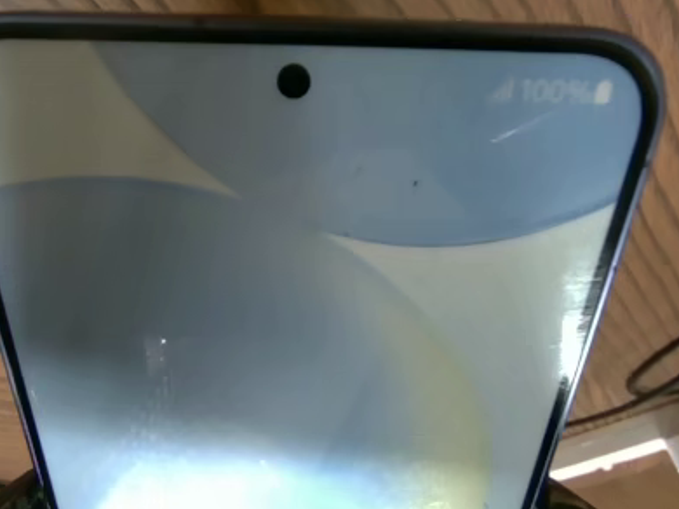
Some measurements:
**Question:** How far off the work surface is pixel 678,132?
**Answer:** 0.0cm

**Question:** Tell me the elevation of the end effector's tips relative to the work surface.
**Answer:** 8.6cm

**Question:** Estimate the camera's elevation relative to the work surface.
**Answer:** 10.6cm

